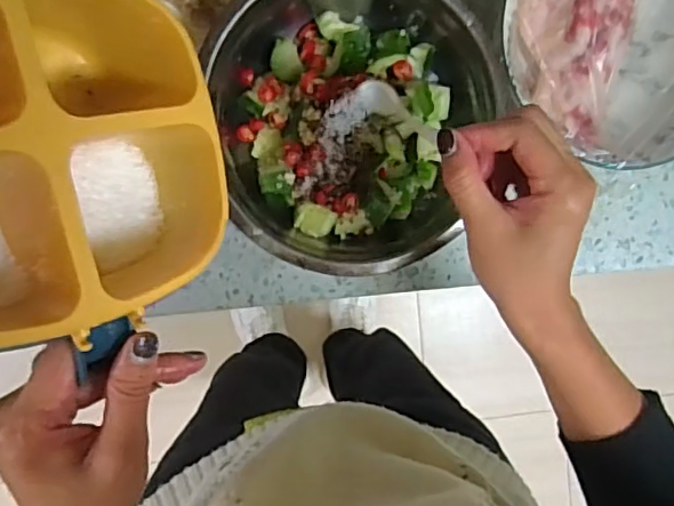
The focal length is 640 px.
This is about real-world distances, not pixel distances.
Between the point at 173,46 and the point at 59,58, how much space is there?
0.07 meters

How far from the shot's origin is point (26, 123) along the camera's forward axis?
0.24m

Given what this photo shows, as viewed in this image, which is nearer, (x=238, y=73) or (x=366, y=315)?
(x=238, y=73)

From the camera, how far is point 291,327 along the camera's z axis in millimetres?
1295

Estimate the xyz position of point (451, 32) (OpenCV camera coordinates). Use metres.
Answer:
(0.082, -0.157, 0.449)

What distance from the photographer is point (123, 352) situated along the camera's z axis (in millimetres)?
280

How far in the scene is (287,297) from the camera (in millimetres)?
483

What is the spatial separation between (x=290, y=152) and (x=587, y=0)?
0.23 meters

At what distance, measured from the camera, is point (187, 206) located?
0.32 m

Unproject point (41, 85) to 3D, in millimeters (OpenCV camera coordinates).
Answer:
(-104, -60, 238)

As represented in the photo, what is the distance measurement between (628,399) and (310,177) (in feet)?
0.82

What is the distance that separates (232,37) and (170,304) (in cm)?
19.6

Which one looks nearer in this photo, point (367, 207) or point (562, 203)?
point (562, 203)

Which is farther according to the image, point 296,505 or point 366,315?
point 366,315

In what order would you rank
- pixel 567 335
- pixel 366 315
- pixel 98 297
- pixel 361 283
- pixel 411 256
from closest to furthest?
pixel 98 297
pixel 567 335
pixel 411 256
pixel 361 283
pixel 366 315

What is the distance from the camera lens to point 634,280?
4.489ft

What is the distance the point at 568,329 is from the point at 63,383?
0.773 ft

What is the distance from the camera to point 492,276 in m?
0.31

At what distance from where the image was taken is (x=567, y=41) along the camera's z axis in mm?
437

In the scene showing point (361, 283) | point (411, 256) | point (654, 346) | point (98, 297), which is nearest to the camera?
point (98, 297)

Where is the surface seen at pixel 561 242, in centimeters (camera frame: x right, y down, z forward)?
(10.8, -0.5, 29.8)

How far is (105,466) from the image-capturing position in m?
0.28

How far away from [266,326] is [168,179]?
0.94m
